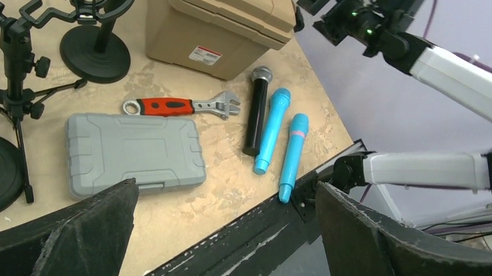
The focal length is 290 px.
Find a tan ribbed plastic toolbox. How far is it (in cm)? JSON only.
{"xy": [220, 15], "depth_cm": 46.1}
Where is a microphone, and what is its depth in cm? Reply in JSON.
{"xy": [260, 77], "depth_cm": 68.1}
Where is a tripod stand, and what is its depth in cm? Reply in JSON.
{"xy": [14, 97], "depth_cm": 33.1}
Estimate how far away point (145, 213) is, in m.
0.446
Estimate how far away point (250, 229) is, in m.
0.539
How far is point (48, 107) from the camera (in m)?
0.422
